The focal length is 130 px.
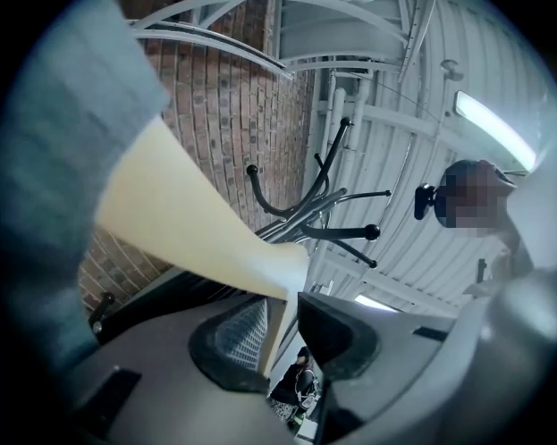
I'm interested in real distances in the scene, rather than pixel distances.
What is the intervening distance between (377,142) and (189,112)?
162.2 cm

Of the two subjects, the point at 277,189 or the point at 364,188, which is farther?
the point at 364,188

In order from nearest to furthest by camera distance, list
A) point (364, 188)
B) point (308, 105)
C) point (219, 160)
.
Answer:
point (219, 160)
point (308, 105)
point (364, 188)

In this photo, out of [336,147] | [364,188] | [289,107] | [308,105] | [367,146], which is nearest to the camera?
[336,147]

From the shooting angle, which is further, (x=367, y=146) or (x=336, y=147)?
(x=367, y=146)

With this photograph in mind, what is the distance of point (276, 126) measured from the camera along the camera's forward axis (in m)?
0.79

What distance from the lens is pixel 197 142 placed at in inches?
18.32

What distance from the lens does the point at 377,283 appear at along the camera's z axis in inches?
65.64

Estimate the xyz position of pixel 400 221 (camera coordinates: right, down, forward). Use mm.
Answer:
(1482, -23, 1298)

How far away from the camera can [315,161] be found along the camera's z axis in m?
1.31

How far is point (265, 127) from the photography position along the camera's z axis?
72.3 cm

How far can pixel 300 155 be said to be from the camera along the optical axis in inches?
47.23

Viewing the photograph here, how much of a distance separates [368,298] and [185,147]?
8.436 ft

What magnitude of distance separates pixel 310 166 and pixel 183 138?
1.22 meters

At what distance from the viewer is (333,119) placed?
3.081 feet

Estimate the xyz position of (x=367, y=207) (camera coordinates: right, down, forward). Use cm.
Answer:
(110.7, -18.9, 150.5)

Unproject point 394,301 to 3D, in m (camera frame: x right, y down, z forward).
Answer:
(2.095, 1.424, 1.754)

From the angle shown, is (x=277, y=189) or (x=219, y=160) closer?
(x=219, y=160)

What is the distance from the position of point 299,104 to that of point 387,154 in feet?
3.38

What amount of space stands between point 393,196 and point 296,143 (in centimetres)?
123.6

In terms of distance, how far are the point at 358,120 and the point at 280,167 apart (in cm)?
77.0

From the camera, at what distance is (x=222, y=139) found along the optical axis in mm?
550

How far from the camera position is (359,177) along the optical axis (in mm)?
1398
